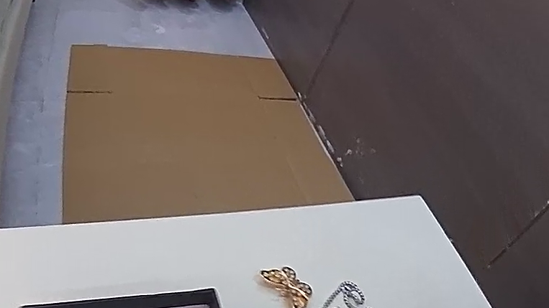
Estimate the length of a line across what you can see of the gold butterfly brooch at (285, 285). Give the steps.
Real size ~ 3.9 cm
Edge pixels: (269, 268), (306, 307)
Size in the image = sqrt((306 - 269)**2 + (307 - 268)**2) = 54 px
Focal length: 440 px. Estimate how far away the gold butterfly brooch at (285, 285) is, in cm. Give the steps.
Distance from the camera = focal length * real size / size in the image = 440 * 3.9 / 54 = 31.8 cm
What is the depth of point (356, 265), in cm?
36.2
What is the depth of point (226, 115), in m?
1.162
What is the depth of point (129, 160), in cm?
93.6
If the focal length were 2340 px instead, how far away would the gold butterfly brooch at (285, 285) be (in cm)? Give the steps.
Distance from the camera = focal length * real size / size in the image = 2340 * 3.9 / 54 = 169.0 cm
